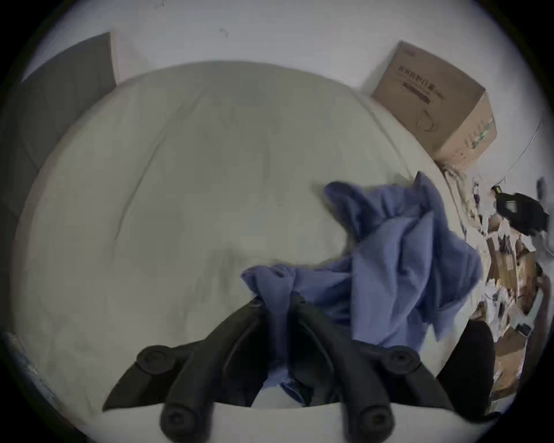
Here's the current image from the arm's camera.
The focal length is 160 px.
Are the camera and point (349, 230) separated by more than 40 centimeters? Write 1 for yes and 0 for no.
0

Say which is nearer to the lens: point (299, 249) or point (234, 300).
point (234, 300)

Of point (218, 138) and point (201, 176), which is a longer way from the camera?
point (218, 138)

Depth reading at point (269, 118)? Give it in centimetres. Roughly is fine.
25

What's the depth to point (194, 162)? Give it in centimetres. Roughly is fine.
17

